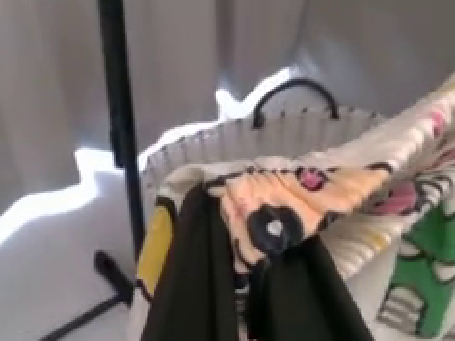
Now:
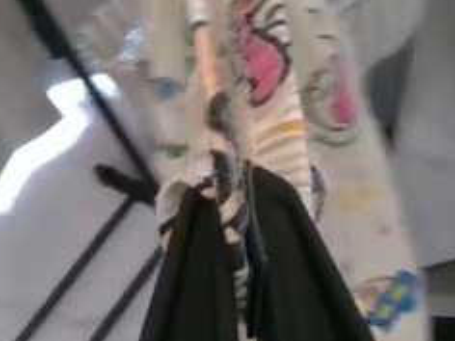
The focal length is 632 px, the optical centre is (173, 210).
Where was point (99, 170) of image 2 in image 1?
[100, 257]
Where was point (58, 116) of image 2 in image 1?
[77, 179]
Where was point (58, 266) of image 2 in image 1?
[22, 327]
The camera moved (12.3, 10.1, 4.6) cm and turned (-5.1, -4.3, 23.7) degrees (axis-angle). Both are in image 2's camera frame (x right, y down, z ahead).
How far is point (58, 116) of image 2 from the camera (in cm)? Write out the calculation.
Match in image 1: (77, 179)
Lens distortion: small
Without the rotation = (77, 179) rotated by (5.1, 4.3, -23.7) degrees = (108, 156)
Parallax in x = 108 − 58 = 50 px
Pixels from centre = 108 − 173 = -65 px
Depth = (focal length × move right − pixels from centre × move ahead) / parallax = (632 × 12.3 − (-65) × 4.6) / 50 = (7773.6 − (-299)) / 50 = 8072.6 / 50 = 161.5 cm
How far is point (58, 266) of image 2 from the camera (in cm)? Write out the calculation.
Match in image 1: (22, 327)
Lens distortion: small
Without the rotation = (22, 327) rotated by (5.1, 4.3, -23.7) degrees = (119, 310)
Parallax in x = 119 − 58 = 61 px
Pixels from centre = 119 − 173 = -54 px
Depth = (focal length × move right − pixels from centre × move ahead) / parallax = (632 × 12.3 − (-54) × 4.6) / 61 = (7773.6 − (-248.4)) / 61 = 8022 / 61 = 131.5 cm
